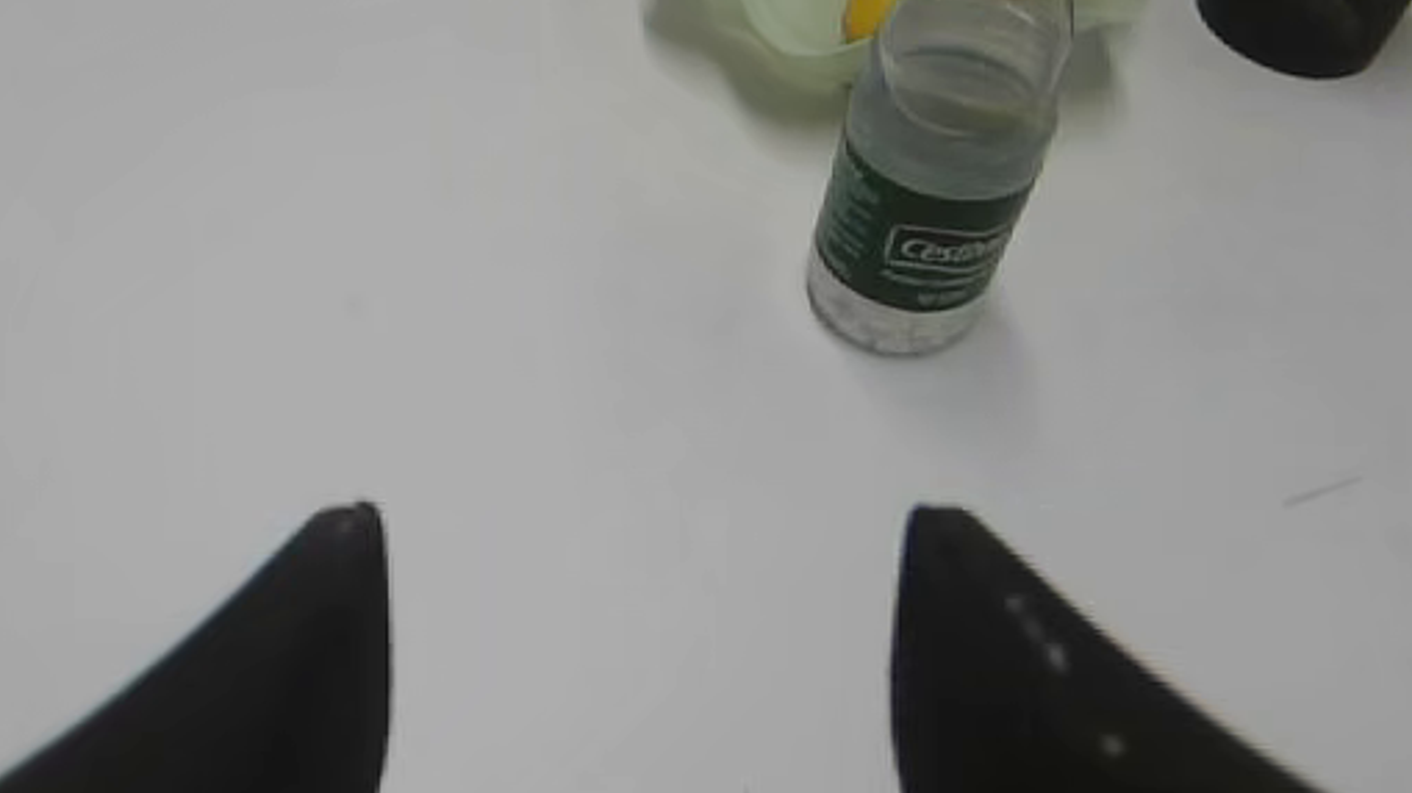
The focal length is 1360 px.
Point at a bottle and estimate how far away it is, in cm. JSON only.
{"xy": [950, 128], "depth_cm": 38.4}
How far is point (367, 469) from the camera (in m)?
0.406
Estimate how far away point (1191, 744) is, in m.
0.081
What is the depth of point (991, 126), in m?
0.382
